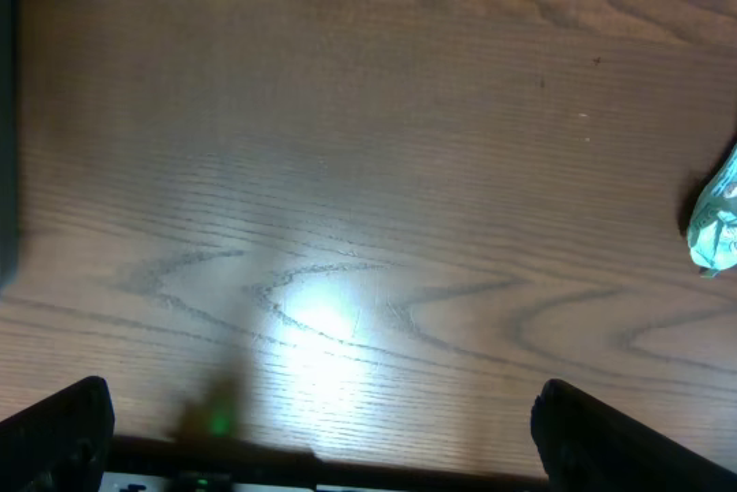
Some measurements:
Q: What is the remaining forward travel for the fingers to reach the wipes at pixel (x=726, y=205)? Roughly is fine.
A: 22 cm
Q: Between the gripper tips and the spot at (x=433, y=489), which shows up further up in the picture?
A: the gripper tips
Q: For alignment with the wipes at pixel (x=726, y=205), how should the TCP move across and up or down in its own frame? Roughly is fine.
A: 28 cm right, 4 cm down
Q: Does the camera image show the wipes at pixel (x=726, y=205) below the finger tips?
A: no
